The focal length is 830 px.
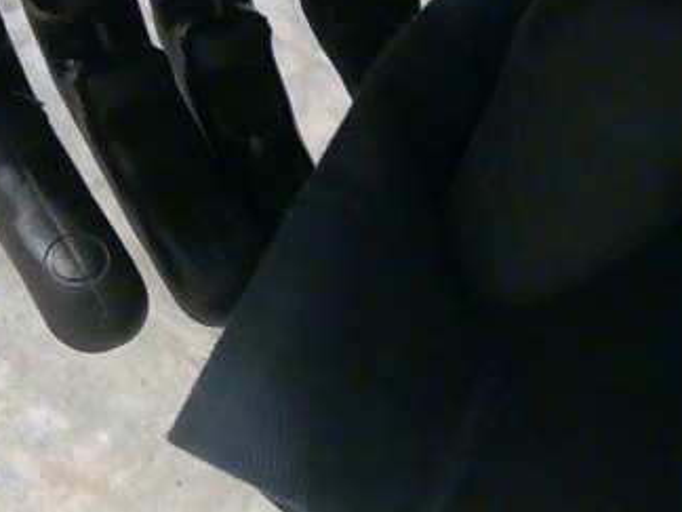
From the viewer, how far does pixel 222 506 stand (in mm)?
507

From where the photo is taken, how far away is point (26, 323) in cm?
49.9

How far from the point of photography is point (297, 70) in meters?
0.58

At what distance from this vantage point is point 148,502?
1.627 ft

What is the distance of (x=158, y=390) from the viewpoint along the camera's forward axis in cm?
51.2

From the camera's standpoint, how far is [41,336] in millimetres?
500

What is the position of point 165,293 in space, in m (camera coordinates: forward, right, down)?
(0.527, -0.113, 0.025)

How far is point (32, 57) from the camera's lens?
0.53 metres

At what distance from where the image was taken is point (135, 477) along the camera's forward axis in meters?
0.50

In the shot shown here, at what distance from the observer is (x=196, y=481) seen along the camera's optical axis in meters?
0.51
